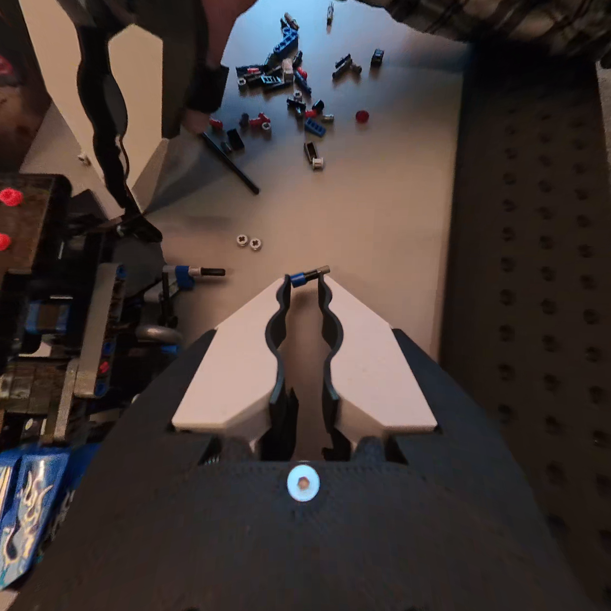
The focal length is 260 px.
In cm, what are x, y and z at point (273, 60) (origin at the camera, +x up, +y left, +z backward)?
(21.4, 2.8, -22.4)

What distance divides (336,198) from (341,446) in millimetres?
167

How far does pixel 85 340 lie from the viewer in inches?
4.02

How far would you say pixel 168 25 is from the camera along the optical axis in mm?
110

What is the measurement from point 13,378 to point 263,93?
0.841 feet

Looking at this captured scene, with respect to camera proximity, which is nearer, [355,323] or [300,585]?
[300,585]

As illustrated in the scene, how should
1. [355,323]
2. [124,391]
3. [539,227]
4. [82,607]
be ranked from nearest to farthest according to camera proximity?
[82,607] → [355,323] → [124,391] → [539,227]

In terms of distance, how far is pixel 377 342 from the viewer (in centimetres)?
8.8

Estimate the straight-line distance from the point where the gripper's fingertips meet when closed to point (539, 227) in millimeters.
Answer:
153

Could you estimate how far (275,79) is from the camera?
8.74 inches

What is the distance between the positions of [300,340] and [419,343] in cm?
7.5

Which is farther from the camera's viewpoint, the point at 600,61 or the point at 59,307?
the point at 600,61

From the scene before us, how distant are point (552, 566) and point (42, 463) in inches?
5.41

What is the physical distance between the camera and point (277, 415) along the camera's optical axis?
0.073 m

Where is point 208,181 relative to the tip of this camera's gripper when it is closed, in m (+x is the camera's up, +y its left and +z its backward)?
(0.080, 0.075, -0.045)

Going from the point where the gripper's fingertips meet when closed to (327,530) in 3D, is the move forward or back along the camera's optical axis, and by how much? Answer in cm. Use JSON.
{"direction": "back", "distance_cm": 10.8}

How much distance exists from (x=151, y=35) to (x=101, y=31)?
0.126ft

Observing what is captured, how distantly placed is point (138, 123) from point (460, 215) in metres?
0.205

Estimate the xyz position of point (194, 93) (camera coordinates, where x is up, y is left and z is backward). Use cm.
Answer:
(11.6, 6.1, -14.0)

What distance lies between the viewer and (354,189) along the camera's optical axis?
19.5 cm

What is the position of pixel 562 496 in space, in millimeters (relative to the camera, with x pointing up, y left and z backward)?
(-91, -123, -123)

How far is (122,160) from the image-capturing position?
187 mm

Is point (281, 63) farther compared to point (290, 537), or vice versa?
point (281, 63)

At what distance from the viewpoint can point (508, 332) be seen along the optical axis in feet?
0.476

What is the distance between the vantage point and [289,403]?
0.499ft

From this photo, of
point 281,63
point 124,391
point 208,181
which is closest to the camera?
point 124,391

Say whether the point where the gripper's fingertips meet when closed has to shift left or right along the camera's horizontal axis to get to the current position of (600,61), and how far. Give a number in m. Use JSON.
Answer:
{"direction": "right", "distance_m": 0.247}
